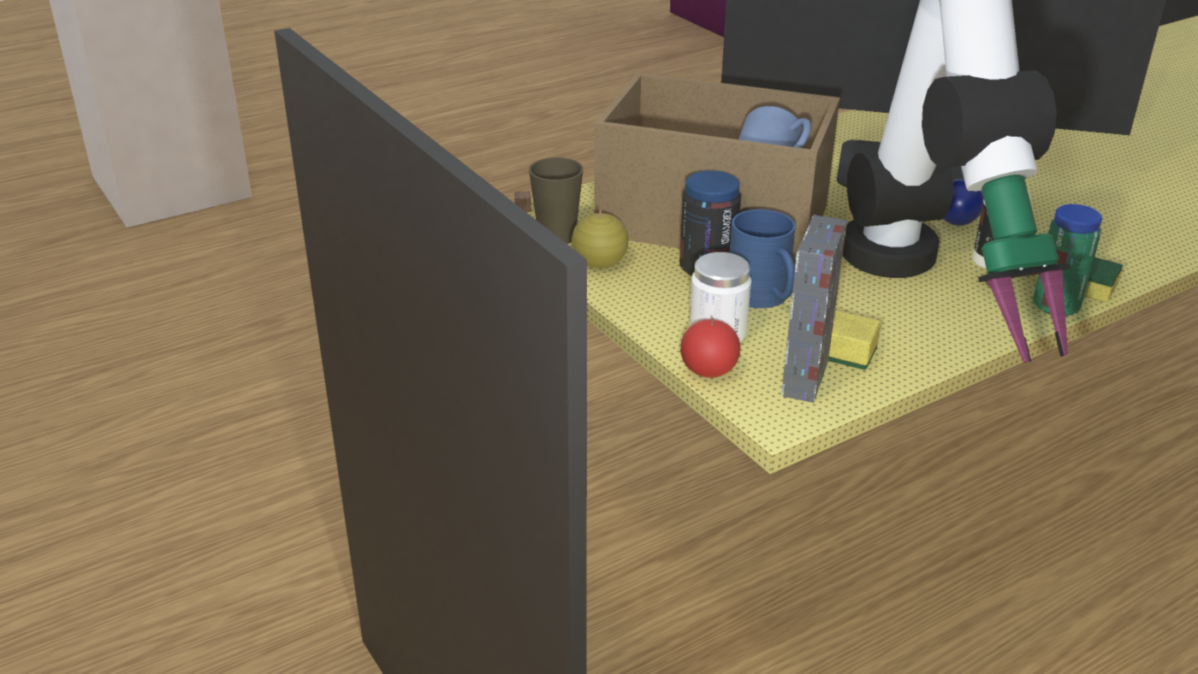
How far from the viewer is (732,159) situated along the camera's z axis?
5.175 feet

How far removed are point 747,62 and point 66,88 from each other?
3170 millimetres

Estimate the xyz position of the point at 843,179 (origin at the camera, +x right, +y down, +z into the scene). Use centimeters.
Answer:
(37.6, -24.3, 184.2)

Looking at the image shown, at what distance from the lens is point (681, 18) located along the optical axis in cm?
487.2

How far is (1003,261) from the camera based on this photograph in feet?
4.16

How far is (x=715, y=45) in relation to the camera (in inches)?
181.13

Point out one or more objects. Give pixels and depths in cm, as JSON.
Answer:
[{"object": "cube", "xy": [523, 200], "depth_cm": 175.2}, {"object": "ball", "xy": [963, 204], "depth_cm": 169.3}]

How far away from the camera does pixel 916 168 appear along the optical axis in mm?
1533

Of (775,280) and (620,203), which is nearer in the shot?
(775,280)

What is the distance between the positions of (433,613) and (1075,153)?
124.9cm

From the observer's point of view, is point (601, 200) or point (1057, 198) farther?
point (1057, 198)

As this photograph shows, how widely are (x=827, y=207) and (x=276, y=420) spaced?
1.37 metres

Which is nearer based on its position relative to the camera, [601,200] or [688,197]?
[688,197]

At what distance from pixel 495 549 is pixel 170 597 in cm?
106.1

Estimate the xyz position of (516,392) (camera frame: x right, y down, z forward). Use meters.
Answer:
(-0.080, 0.053, 1.161)

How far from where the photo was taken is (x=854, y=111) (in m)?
2.09

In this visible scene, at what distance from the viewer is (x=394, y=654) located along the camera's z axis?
189.4 cm

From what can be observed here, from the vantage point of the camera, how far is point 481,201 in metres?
1.10
